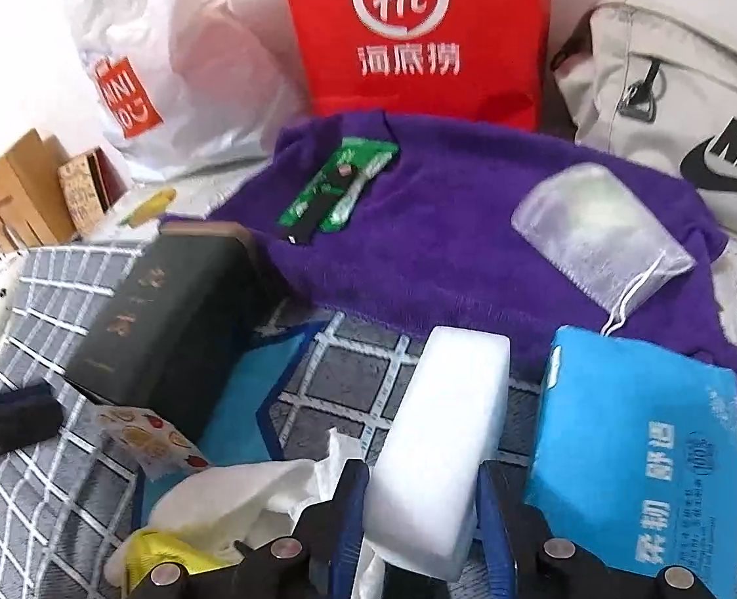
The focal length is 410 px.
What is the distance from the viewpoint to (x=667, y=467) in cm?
9.7

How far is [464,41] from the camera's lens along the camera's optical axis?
0.290 metres

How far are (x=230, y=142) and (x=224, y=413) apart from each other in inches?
11.69

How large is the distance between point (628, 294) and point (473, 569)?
0.558ft

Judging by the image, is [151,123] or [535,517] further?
[151,123]

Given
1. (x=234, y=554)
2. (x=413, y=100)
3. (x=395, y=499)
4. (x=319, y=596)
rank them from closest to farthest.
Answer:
(x=319, y=596) < (x=395, y=499) < (x=234, y=554) < (x=413, y=100)

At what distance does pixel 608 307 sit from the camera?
208 mm

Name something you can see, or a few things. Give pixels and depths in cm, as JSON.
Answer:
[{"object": "white foam block", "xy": [444, 435], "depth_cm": 11.3}]

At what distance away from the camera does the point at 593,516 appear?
0.314 ft

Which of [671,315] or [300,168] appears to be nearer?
[671,315]

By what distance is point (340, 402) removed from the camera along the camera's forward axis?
203 millimetres

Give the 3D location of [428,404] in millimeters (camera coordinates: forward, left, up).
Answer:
(124, -19, -33)

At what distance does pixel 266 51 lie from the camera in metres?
0.371

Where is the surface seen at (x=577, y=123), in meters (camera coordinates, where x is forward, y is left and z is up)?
(0.324, -0.189, 0.178)

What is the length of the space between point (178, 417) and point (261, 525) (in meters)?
0.077

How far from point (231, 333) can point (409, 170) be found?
0.206 m

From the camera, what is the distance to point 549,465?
11.3 cm

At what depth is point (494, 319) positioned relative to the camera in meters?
0.183
